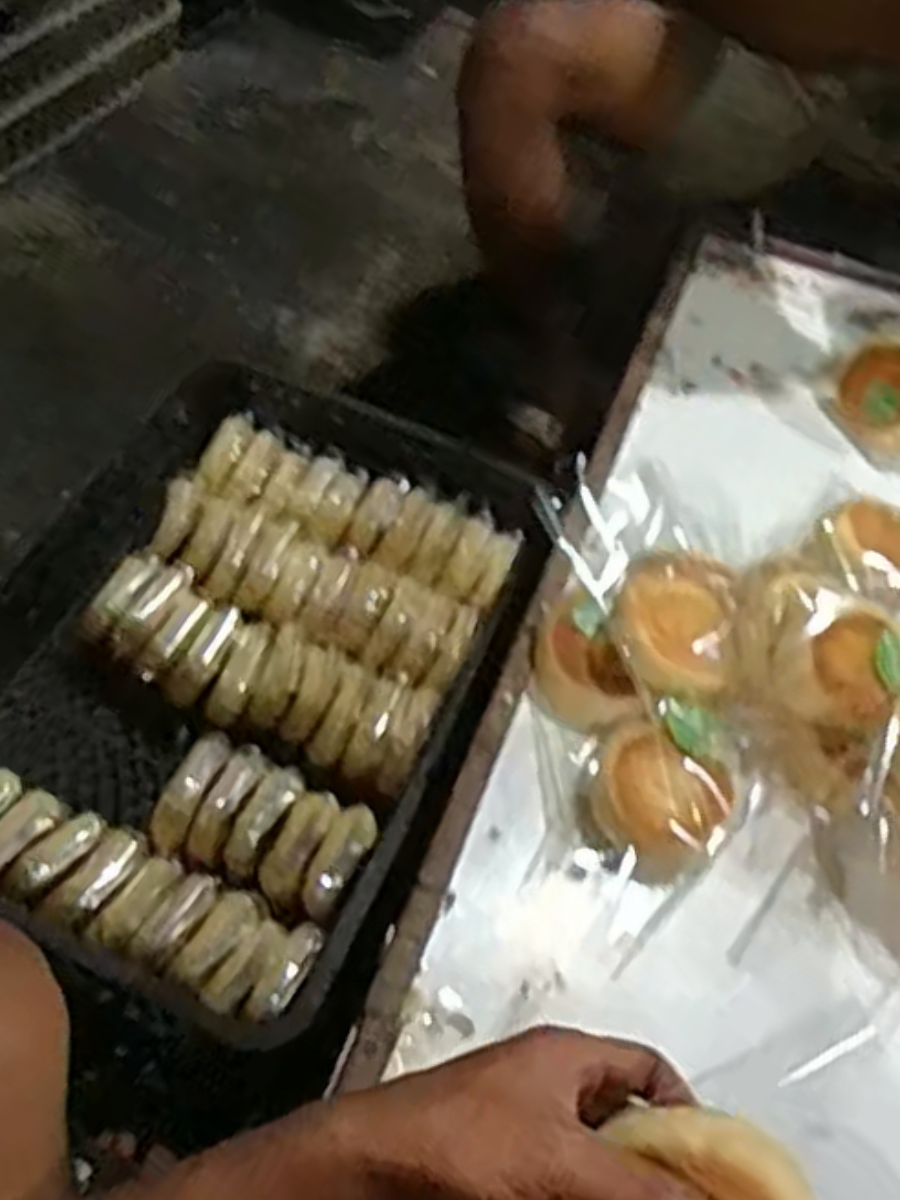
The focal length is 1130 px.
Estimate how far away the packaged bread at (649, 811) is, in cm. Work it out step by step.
Edge pixels: (593, 751), (722, 835)
Physical span: about 9.9 cm
Span in pixels = sqrt((722 - 593)^2 + (835 - 751)^2) = 154 px
Distance = focal length * physical span / span in pixels = 1130 * 9.9 / 154 = 72.6 cm
